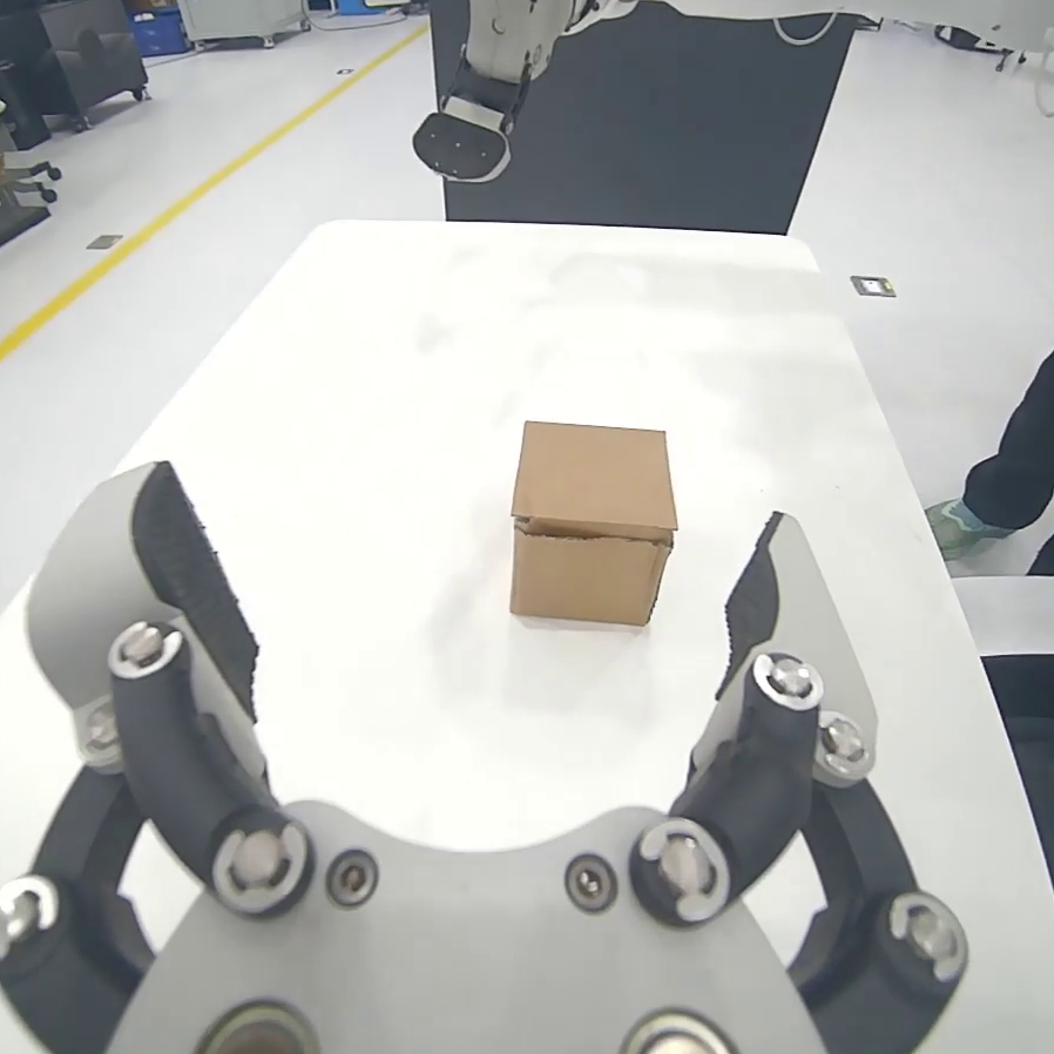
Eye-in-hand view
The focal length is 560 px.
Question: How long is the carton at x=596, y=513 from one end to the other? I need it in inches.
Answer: Approximately 4.4 inches.

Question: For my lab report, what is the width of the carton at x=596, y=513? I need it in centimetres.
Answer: Approximately 7.8 centimetres.

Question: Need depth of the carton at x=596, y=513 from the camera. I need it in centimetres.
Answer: Approximately 27.3 centimetres.

